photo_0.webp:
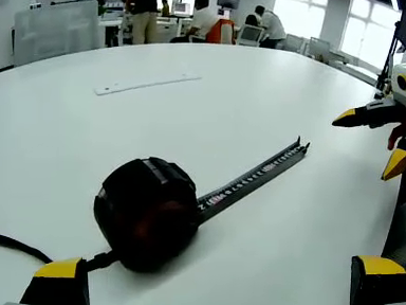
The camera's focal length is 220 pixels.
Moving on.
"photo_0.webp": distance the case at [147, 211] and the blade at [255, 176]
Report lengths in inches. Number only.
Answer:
6.6
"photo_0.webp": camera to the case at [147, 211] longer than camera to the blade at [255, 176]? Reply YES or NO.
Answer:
NO
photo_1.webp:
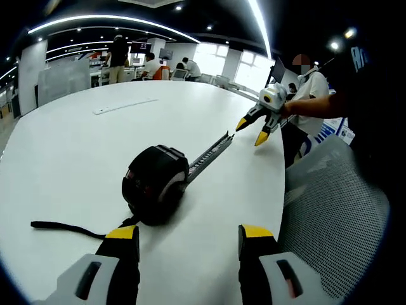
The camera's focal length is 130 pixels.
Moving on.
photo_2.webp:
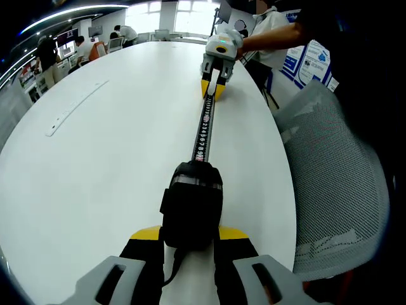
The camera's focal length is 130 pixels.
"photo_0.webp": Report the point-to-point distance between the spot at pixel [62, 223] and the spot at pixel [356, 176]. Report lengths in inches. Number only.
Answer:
16.4
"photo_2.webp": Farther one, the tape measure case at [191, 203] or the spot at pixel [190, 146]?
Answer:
spot at pixel [190, 146]
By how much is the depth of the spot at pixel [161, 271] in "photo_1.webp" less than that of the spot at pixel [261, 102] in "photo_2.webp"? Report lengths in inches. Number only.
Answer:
9.8
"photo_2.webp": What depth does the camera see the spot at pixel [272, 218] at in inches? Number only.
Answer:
6.8
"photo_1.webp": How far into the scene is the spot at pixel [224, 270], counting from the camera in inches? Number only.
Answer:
4.7
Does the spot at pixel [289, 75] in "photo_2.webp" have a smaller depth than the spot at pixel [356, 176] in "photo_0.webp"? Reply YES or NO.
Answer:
NO
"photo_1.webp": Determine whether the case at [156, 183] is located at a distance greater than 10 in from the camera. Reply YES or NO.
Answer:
NO
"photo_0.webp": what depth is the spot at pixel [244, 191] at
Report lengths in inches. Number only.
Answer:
10.3
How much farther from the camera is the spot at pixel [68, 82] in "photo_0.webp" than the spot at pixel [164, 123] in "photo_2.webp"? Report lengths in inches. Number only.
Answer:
10.3
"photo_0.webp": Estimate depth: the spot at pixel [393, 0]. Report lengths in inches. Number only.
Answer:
95.7
